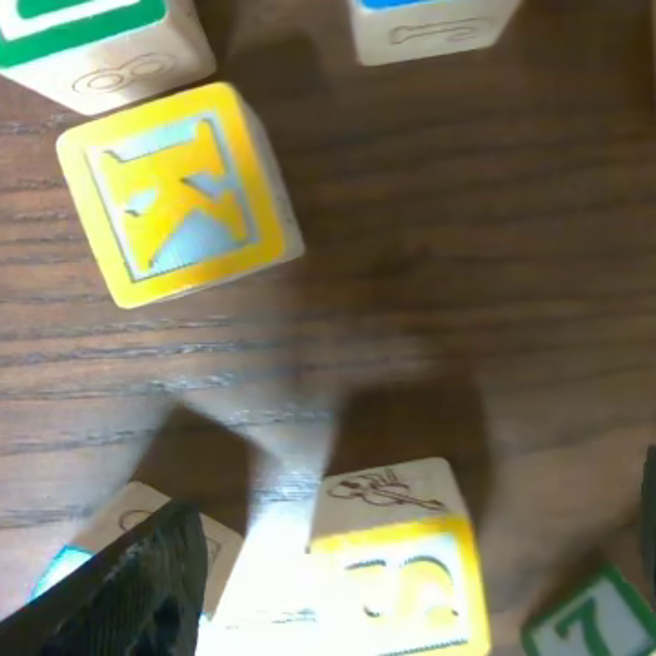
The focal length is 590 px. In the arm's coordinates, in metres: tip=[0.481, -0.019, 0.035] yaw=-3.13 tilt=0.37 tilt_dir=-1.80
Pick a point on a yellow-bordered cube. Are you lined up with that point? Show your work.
Yellow-bordered cube: at (379, 536)
Going straight down, the gripper lands at: (404, 512)
Offset right in the picture: about -0.004 m
Offset up in the picture: about -0.003 m
Picture right, in the arm's axes = (cos(yaw), sin(yaw)) = (cos(-3.13), sin(-3.13)) = (-1.000, -0.012)
Picture up, in the arm's axes = (-sin(yaw), cos(yaw)) = (0.012, -1.000)
Move = offset right * picture right + offset up * picture up = -0.004 * (-1.000, -0.012) + (-0.003) * (0.012, -1.000) = (0.004, 0.003) m
Goal = tip + move = (0.481, -0.019) + (0.004, 0.003) = (0.485, -0.016) m
Length of the move = sqrt(0.004^2 + 0.003^2) = 0.005 m
Lined up (within 0.02 m)? 0.005 < 0.02, so yes
